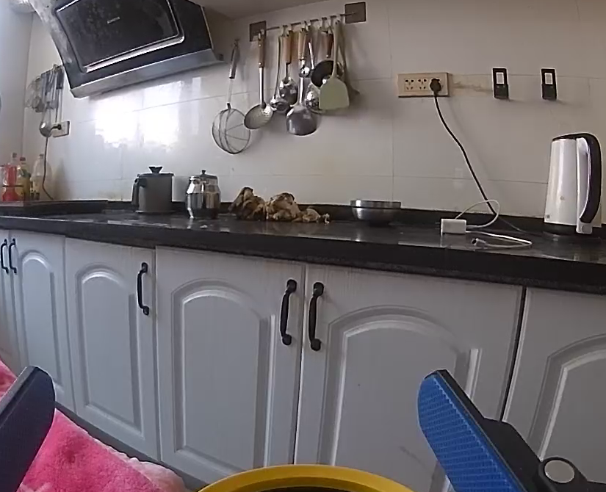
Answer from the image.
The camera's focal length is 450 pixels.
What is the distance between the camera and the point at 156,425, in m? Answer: 1.078 meters.
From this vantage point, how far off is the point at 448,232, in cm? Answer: It's roughly 98.9 centimeters from the lens.
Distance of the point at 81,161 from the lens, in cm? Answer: It's roughly 199.7 centimeters from the lens.
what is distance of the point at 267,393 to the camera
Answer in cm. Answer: 90.2 centimeters or so.
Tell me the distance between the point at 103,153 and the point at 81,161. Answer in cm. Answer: 18.8 centimeters
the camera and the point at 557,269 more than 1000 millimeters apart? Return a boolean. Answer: false
